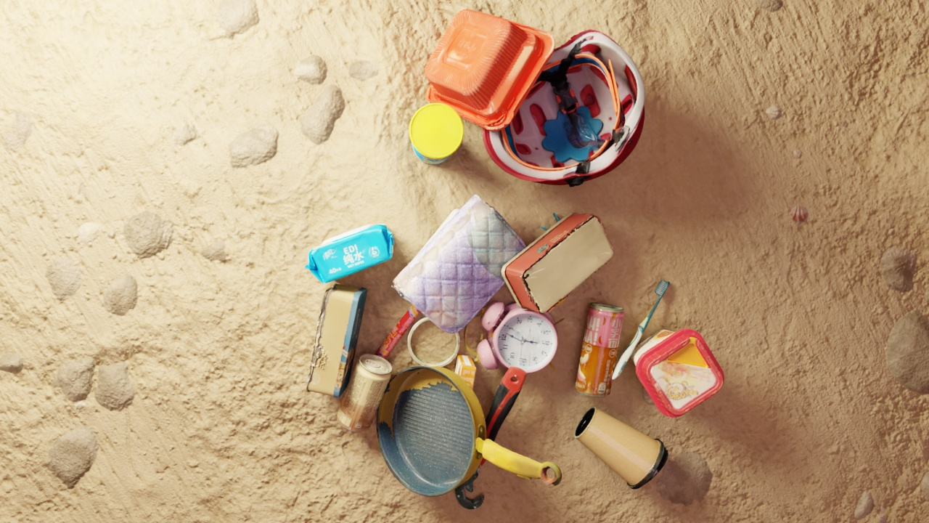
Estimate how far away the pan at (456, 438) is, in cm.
97.4
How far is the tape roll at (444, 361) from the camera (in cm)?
109.3
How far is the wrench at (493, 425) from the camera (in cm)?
108.6
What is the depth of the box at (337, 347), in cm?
104.4
